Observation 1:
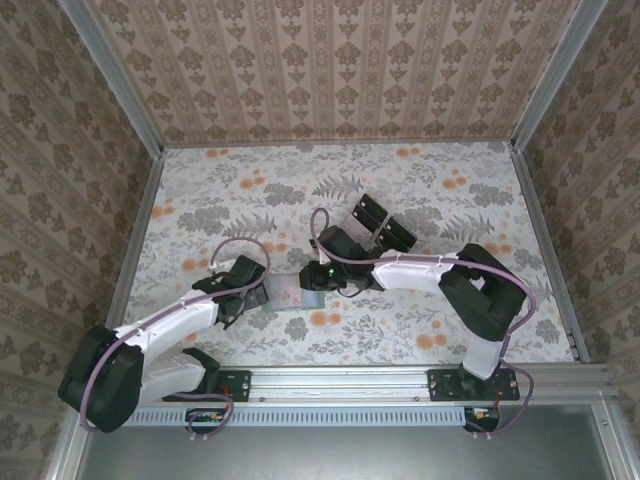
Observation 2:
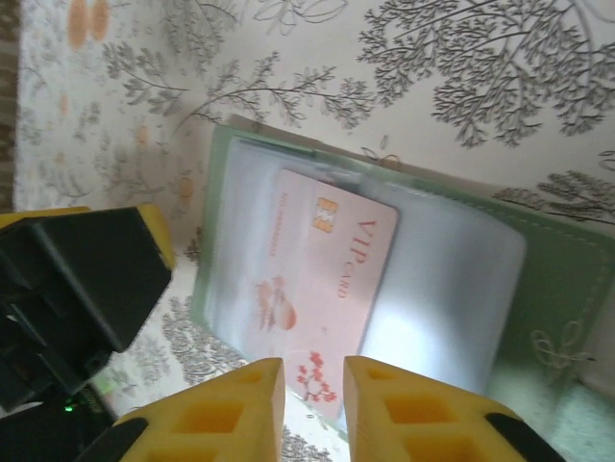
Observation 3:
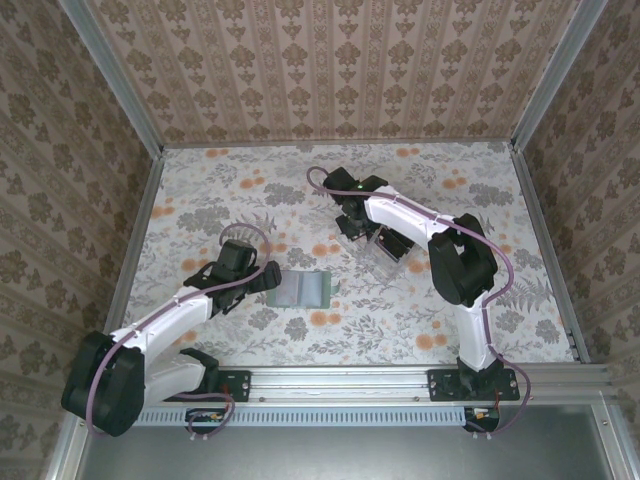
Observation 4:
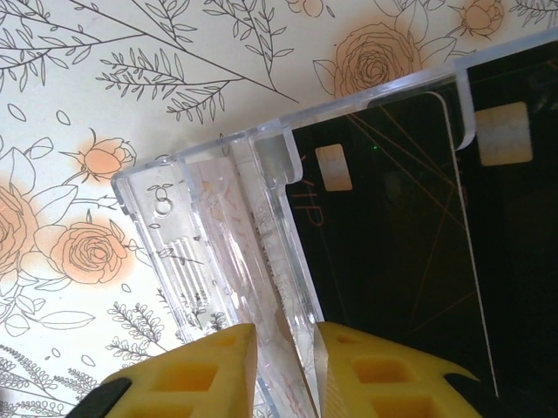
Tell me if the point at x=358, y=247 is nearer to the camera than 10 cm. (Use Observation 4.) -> Yep
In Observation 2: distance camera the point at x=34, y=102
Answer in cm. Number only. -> 36.4
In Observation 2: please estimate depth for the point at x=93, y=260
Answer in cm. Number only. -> 14.0
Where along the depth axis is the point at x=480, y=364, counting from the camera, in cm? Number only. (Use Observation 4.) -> 6.9
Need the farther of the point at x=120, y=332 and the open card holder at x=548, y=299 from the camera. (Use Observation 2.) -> point at x=120, y=332
